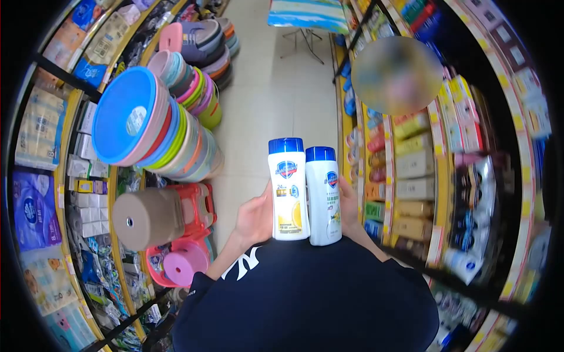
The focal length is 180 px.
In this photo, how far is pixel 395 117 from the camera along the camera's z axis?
1.910 ft

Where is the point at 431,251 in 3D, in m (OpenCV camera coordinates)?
(0.409, 0.192, 0.327)

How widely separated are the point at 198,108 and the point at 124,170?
1.902ft

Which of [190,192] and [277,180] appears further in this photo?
[190,192]

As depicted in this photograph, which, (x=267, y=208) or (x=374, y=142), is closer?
(x=267, y=208)

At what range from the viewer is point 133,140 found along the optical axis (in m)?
0.403

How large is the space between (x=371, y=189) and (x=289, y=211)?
0.663 meters

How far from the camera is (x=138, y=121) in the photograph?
0.497 meters

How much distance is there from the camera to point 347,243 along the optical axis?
10.47 inches

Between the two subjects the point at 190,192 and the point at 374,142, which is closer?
the point at 374,142

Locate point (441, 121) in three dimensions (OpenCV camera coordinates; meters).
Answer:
(0.444, -0.161, 0.324)

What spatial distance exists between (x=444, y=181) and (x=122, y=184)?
4.488 feet

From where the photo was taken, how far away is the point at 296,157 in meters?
0.266

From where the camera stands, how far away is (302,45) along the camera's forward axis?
1326mm

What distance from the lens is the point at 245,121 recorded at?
139.7 cm

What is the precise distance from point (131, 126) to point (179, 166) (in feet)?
0.997

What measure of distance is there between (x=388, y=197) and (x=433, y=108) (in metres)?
0.379

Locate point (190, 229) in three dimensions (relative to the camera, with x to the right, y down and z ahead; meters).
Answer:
(-0.518, 0.287, 0.930)

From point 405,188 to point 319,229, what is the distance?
45.8 cm

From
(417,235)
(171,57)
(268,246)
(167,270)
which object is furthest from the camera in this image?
(167,270)

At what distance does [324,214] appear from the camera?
261 millimetres

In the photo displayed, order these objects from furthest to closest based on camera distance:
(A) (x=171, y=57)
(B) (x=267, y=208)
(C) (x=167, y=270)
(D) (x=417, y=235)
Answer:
(C) (x=167, y=270) → (A) (x=171, y=57) → (D) (x=417, y=235) → (B) (x=267, y=208)

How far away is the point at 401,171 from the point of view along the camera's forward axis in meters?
0.547
